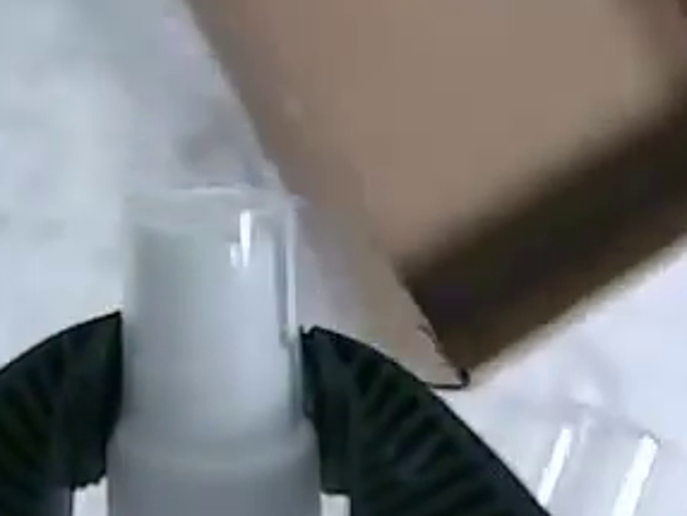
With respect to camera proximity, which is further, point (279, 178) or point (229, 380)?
point (279, 178)

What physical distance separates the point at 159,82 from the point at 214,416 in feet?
0.720

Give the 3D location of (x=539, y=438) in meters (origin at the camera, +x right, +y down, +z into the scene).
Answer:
(0.060, 0.056, 0.344)

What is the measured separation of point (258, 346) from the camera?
114mm

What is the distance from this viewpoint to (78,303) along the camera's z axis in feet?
1.011

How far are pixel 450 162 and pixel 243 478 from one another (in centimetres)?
23.9

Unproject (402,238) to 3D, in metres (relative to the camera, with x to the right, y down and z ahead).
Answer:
(0.018, -0.006, 0.339)

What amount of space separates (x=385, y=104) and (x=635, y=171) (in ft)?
0.290

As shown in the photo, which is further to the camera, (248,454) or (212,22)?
(212,22)

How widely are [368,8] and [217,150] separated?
68mm

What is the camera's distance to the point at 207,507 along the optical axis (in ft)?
0.386

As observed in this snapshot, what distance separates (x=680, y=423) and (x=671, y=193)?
0.075 meters

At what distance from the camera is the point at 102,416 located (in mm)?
117

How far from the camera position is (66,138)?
31.0cm

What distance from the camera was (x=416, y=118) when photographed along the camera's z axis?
344 millimetres

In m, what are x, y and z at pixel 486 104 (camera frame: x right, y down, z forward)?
(0.046, -0.050, 0.352)

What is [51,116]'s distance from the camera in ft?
1.014

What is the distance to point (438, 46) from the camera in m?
0.348

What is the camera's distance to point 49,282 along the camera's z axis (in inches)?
12.06

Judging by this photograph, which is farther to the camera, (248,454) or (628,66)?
(628,66)

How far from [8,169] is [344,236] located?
0.324 ft
